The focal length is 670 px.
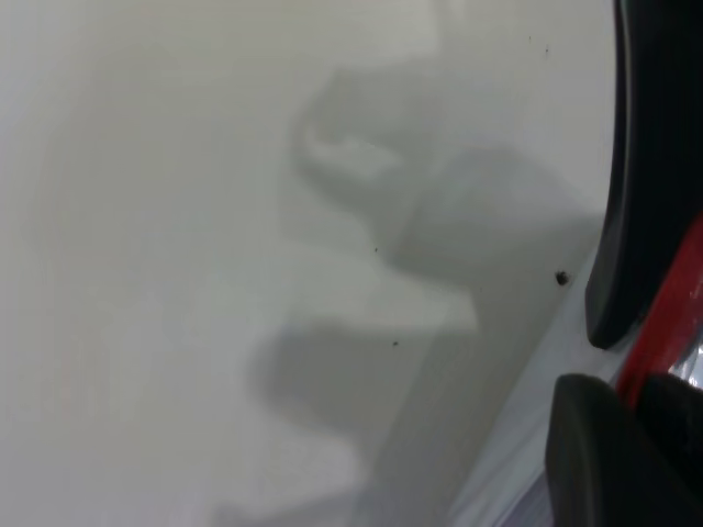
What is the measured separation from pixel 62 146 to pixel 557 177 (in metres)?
0.172

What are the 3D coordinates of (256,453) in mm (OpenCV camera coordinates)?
(-34, 61, 225)

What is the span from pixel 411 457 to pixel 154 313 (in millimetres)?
99

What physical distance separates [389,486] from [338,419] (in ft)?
0.088

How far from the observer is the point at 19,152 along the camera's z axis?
0.238m

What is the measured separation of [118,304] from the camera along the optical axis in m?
0.231

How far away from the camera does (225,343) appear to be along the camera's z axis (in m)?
0.229

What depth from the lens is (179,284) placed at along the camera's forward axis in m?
0.232

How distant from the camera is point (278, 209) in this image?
235 millimetres

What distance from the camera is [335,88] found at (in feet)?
0.777

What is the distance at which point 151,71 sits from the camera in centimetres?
24.3

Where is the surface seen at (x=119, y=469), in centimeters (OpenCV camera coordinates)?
(-7.9, 6.5, 22.3)

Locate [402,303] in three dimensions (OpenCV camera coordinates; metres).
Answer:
(0.015, 0.011, 0.226)

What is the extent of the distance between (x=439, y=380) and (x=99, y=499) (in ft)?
0.387

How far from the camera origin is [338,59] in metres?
0.238

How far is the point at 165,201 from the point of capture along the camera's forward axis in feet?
0.776

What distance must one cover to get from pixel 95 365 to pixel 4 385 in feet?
0.098

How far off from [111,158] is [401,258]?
0.108m
